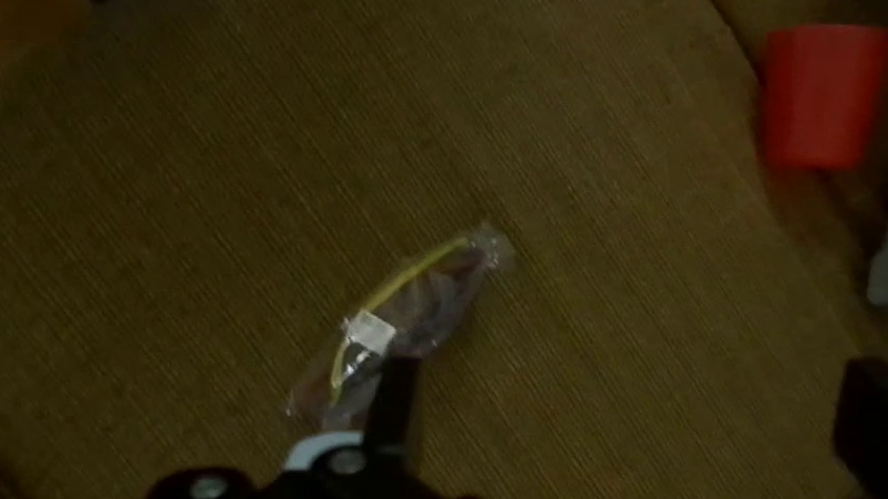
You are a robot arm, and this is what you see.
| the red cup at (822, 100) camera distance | 47.9 cm. |
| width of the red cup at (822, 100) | 7.5 cm. |
